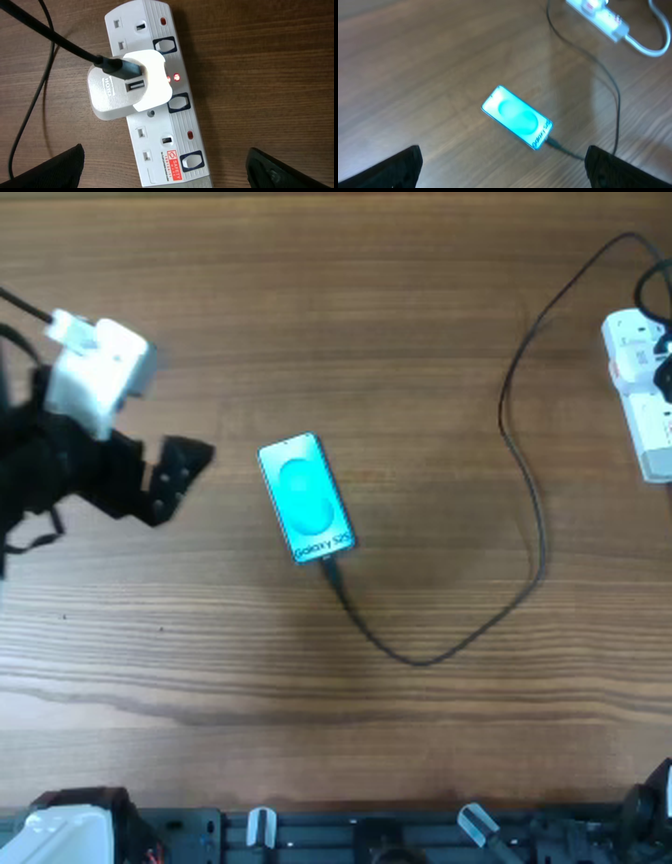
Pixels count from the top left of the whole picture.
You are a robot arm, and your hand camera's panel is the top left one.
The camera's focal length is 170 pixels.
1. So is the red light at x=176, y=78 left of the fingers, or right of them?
Right
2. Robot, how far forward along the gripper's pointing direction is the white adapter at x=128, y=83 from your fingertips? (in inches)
1.8 in
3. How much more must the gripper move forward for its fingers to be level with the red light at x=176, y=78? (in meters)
0.076 m
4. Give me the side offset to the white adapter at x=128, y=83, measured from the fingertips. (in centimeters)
Left 2.8 cm
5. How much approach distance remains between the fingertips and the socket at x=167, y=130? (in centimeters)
5.5 cm
